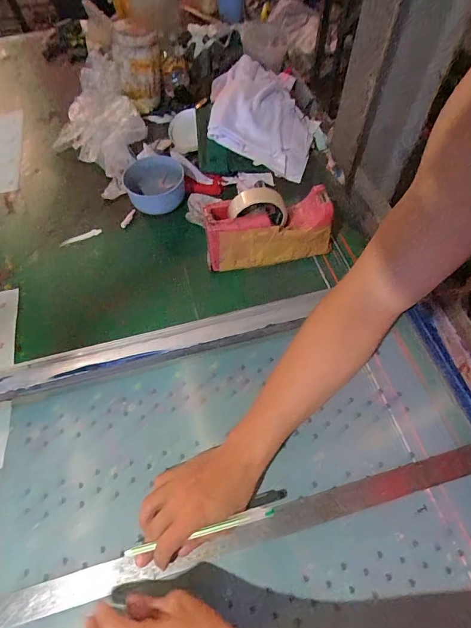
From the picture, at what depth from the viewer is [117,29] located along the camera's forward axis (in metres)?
0.761

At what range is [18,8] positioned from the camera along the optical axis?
6.184ft

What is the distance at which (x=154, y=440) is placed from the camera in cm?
49.1

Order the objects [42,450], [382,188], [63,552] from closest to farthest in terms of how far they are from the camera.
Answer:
[63,552] → [42,450] → [382,188]

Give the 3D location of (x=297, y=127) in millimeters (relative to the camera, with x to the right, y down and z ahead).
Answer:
(125, -373, 746)

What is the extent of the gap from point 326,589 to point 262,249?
44.4 centimetres

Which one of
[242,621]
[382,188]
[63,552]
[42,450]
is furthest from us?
[382,188]

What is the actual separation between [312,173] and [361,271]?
16.14 inches

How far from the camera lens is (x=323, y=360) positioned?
0.424 m

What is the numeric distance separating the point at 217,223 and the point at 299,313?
0.581ft

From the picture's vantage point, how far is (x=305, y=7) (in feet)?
7.319

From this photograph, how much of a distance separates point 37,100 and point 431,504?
112.3cm

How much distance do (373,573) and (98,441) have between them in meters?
0.359

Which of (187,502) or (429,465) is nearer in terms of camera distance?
(187,502)

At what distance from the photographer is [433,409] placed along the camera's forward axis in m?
0.490

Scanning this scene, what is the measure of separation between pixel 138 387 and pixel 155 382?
24mm

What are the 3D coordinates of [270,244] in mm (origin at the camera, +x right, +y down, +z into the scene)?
(55, -108, 587)

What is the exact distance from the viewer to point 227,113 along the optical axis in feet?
2.264

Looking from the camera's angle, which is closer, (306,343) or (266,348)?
(306,343)

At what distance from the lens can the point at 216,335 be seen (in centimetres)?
53.5

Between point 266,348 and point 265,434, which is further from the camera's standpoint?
point 266,348

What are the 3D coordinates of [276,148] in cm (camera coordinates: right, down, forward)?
(7.6, -30.6, 69.2)

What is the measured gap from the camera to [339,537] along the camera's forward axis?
427mm
